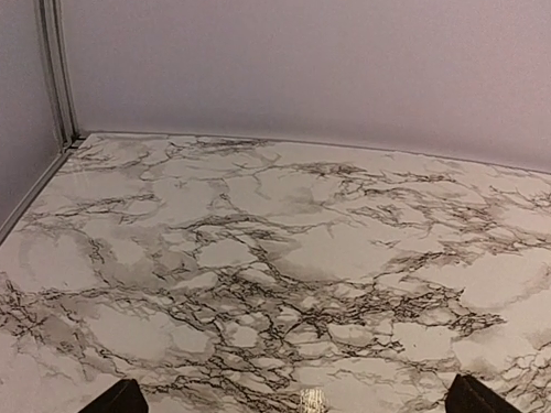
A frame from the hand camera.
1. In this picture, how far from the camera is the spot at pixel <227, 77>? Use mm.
537 mm.
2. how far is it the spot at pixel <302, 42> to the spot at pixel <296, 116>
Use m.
0.118 m.
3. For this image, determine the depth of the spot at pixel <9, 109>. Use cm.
42.7 cm.
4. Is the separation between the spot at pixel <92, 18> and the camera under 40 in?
Yes.
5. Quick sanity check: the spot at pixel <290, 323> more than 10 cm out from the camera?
Yes.
